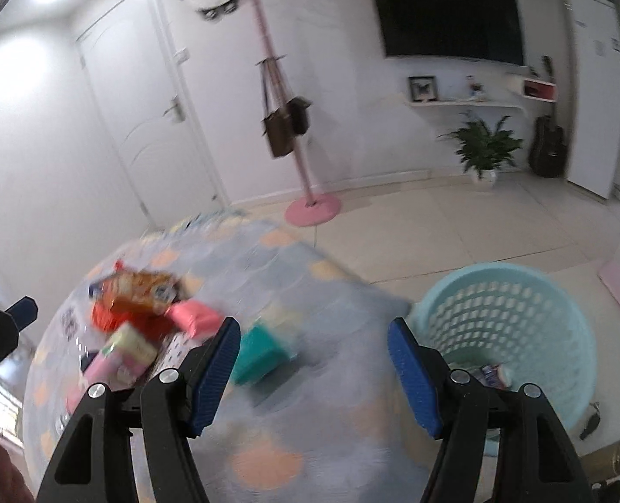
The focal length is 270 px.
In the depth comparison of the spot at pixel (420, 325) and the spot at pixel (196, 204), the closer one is the spot at pixel (420, 325).
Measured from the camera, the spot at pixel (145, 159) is 1.77 m away.
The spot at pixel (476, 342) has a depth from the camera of 0.40 m.
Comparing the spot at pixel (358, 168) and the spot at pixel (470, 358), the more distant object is the spot at pixel (358, 168).
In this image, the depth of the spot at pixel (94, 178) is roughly 1.63 m.
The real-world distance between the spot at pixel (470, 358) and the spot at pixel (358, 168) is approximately 1.58 m.
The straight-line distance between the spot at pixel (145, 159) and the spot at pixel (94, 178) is 0.51 m.
